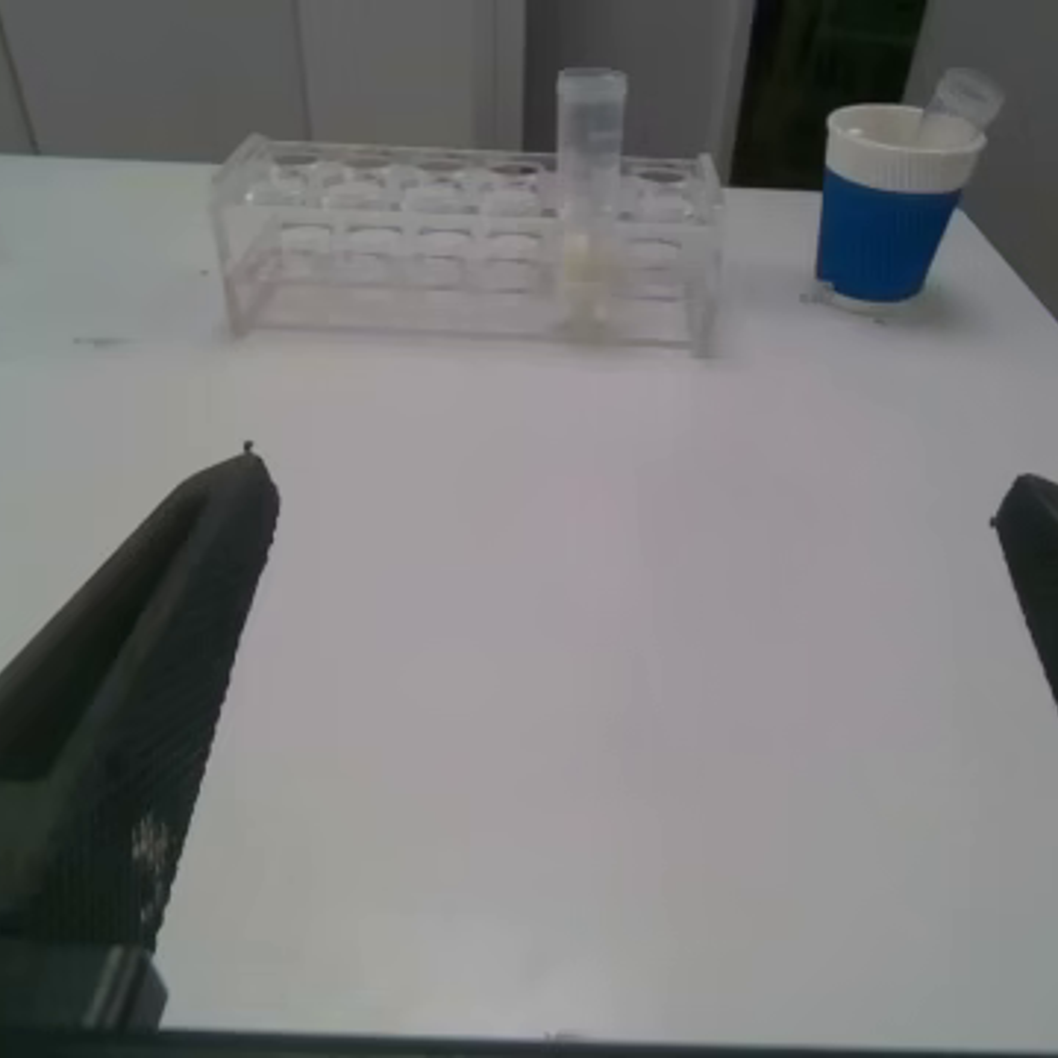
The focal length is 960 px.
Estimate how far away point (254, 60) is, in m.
1.28
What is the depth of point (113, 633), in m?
0.09
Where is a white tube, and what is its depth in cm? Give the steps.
Pixel: (589, 192)
Opposite edges: (590, 69), (590, 339)
Size in pixels = 339 - 69 = 270 px
True size ≈ 12.2 cm
Depth = focal length · true size / size in pixels = 960 · 12.2 / 270 = 43.4 cm
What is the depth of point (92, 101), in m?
1.32
